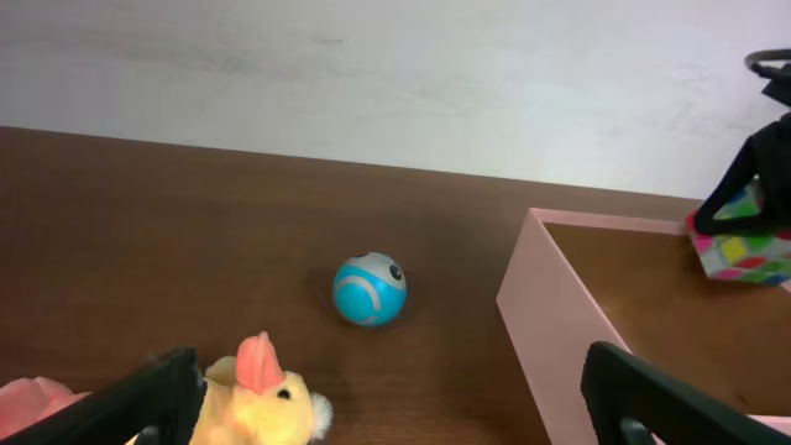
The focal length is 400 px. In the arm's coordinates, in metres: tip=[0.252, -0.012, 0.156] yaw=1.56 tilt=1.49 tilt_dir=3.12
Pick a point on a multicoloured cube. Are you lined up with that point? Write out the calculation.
Multicoloured cube: at (745, 258)
Spot straight below the gripper: below the image
Gap right in the image ≈ 0.256 m
Gap up in the image ≈ 0.163 m
Image right, in the arm's axes = (cos(yaw), sin(yaw)) = (cos(1.56), sin(1.56)) = (0.011, 1.000)
Image up, in the arm's axes = (-sin(yaw), cos(yaw)) = (-1.000, 0.011)
Move = gap right × image right + gap up × image up = 0.256 × (0.011, 1.000) + 0.163 × (-1.000, 0.011) = (-0.160, 0.258) m
Goal = tip + move = (0.252, -0.012) + (-0.160, 0.258) = (0.092, 0.246) m
Distance to move = √((-0.160)² + 0.258²) = 0.304 m
Lined up (within 0.02 m)? 0.304 ≥ 0.02, so no
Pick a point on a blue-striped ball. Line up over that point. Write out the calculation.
Blue-striped ball: at (368, 289)
Spot straight below the gripper: below the image
Gap right in the image ≈ -0.003 m
Gap up in the image ≈ 0.166 m
Image right, in the arm's axes = (cos(yaw), sin(yaw)) = (cos(1.56), sin(1.56)) = (0.011, 1.000)
Image up, in the arm's axes = (-sin(yaw), cos(yaw)) = (-1.000, 0.011)
Move = gap right × image right + gap up × image up = -0.003 × (0.011, 1.000) + 0.166 × (-1.000, 0.011) = (-0.166, -0.001) m
Goal = tip + move = (0.252, -0.012) + (-0.166, -0.001) = (0.086, -0.013) m
Distance to move = √((-0.166)² + (-0.001)²) = 0.166 m
Lined up before moving (within 0.02 m)? 0.166 ≥ 0.02, so no
